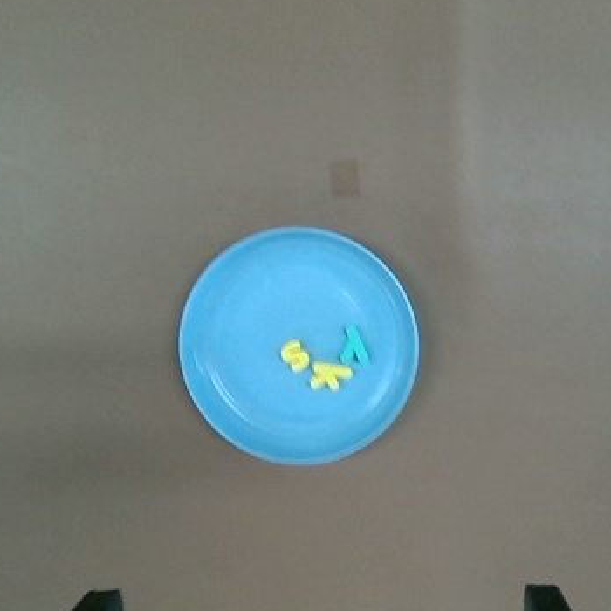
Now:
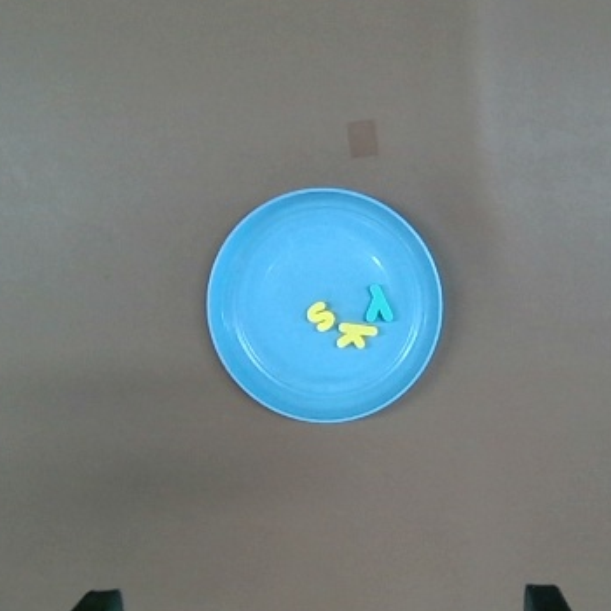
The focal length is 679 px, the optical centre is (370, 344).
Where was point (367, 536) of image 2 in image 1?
[333, 576]
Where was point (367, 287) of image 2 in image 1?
[343, 327]
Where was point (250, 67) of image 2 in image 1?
[233, 100]
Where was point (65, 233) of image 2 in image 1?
[33, 259]
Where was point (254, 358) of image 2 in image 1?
[225, 396]
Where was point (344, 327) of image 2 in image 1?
[319, 367]
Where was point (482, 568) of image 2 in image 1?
[447, 609]
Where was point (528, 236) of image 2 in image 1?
[505, 283]
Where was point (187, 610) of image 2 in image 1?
out of view
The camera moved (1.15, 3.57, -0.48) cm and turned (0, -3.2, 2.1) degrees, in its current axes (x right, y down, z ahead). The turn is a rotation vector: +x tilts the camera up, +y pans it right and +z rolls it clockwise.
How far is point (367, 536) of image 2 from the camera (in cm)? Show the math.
Same point in image 1: (333, 576)
Lens distortion: small
Corrected for the turn = (333, 576) rotated by (0, 3.2, -2.1) degrees = (379, 576)
Parallax in y = 576 - 536 = 40 px
Pixels from centre = 576 - 344 = 232 px
Depth = (focal length * move down - pixels from centre * move ahead) / parallax = (679 * 3.57 - 232 * (-0.48)) / 40 = (2424.03 - (-111.36)) / 40 = 2535.39 / 40 = 63.4 cm
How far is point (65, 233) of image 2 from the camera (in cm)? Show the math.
Same point in image 1: (33, 259)
Lens distortion: small
Corrected for the turn = (33, 259) rotated by (0, 3.2, -2.1) degrees = (76, 273)
Parallax in y = 273 - 233 = 40 px
Pixels from centre = 273 - 344 = -71 px
Depth = (focal length * move down - pixels from centre * move ahead) / parallax = (679 * 3.57 - (-71) * (-0.48)) / 40 = (2424.03 - 34.08) / 40 = 2389.95 / 40 = 59.7 cm
